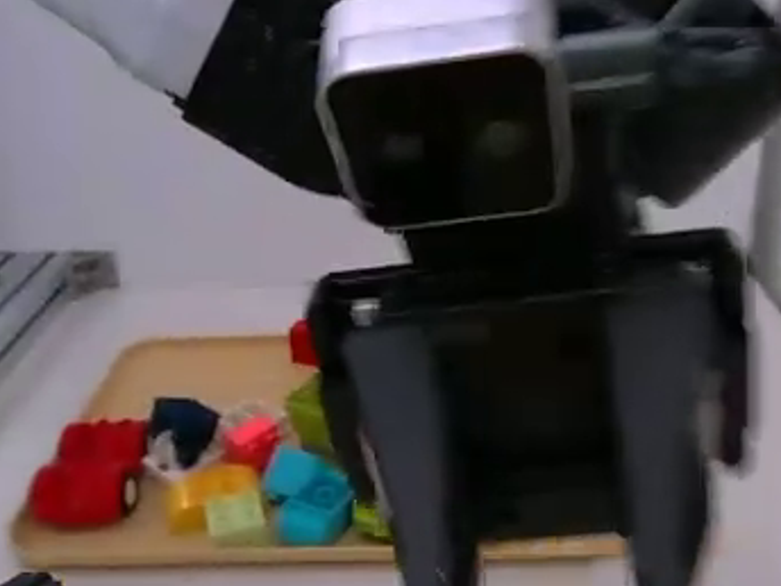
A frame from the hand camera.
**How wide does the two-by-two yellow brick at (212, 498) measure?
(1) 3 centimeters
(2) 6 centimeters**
2

